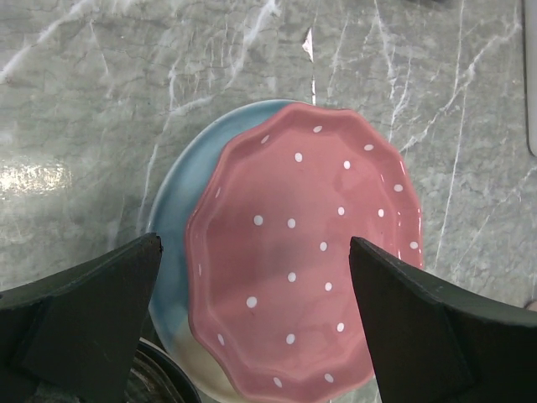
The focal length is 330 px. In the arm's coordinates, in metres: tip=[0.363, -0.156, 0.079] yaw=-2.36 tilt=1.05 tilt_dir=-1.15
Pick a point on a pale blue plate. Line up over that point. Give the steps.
Pale blue plate: pixel (174, 219)
Going straight down, the gripper lands at: (215, 238)
Gap right in the image: about -0.018 m
Gap up in the image: about 0.011 m
Image right, in the arm's axes = (cos(yaw), sin(yaw)) = (cos(-2.36), sin(-2.36)) = (-0.710, -0.704)
Image up, in the arm's axes = (-sin(yaw), cos(yaw)) = (0.704, -0.710)
Move = gap right * image right + gap up * image up = -0.018 * (-0.710, -0.704) + 0.011 * (0.704, -0.710) = (0.021, 0.005) m
Goal = tip + move = (0.363, -0.156) + (0.021, 0.005) = (0.384, -0.151) m
Distance to move = sqrt(0.021^2 + 0.005^2) = 0.022 m
Lined up before the move (within 0.02 m)? 0.022 >= 0.02, so no
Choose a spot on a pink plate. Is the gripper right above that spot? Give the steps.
Pink plate: pixel (310, 260)
Going straight down, the gripper lands at: (215, 238)
Gap right in the image: about 0.069 m
Gap up in the image: about -0.015 m
Image right, in the arm's axes = (cos(yaw), sin(yaw)) = (cos(-2.36), sin(-2.36)) = (-0.710, -0.704)
Image up, in the arm's axes = (-sin(yaw), cos(yaw)) = (0.704, -0.710)
Move = gap right * image right + gap up * image up = 0.069 * (-0.710, -0.704) + (-0.015) * (0.704, -0.710) = (-0.060, -0.038) m
Goal = tip + move = (0.363, -0.156) + (-0.060, -0.038) = (0.303, -0.194) m
Distance to move = sqrt((-0.060)^2 + (-0.038)^2) = 0.071 m
Lined up (within 0.02 m)? 0.071 >= 0.02, so no
